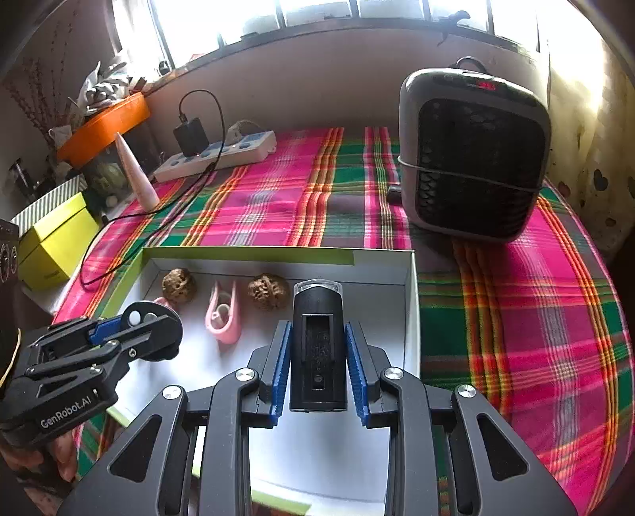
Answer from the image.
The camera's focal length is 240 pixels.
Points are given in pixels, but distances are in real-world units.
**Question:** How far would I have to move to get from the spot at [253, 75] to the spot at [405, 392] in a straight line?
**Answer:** About 21.3 inches

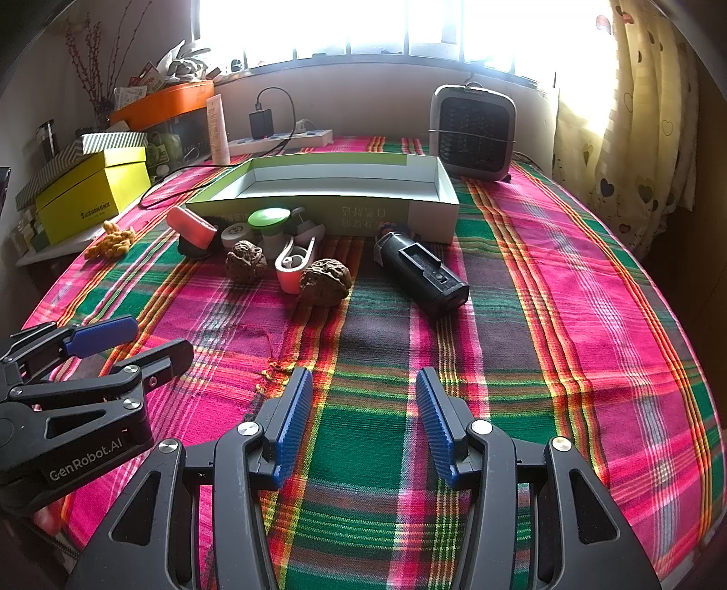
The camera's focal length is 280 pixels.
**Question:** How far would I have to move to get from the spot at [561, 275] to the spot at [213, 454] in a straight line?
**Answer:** About 9.8 inches

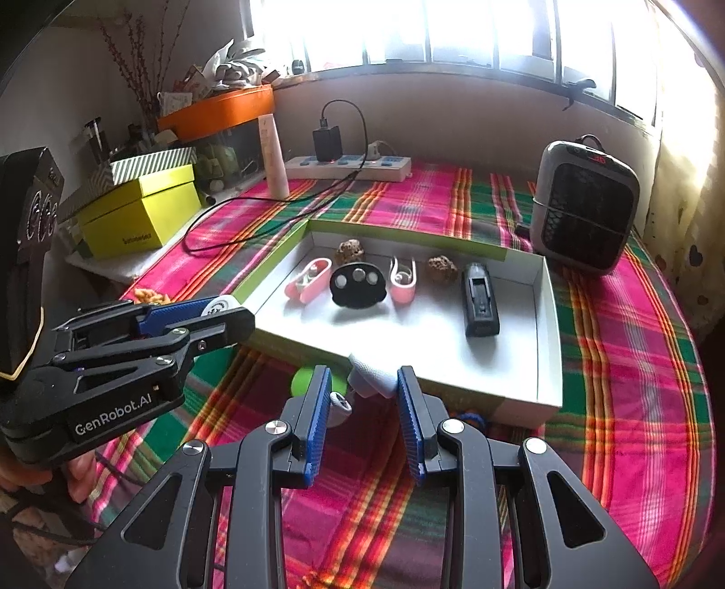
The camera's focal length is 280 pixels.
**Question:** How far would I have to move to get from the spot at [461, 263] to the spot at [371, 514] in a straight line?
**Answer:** About 8.5 inches

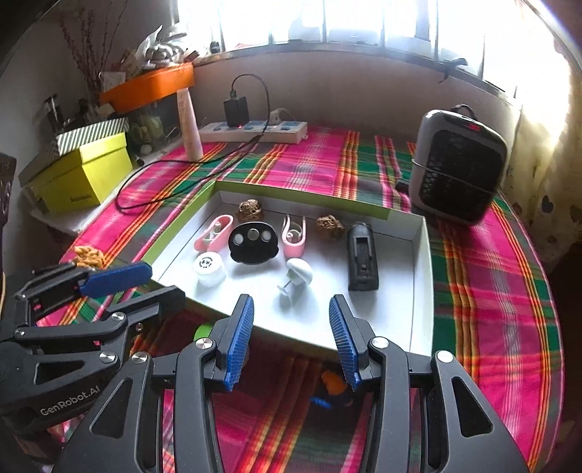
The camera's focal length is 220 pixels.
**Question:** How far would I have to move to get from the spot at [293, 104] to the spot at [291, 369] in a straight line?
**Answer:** About 22.3 inches

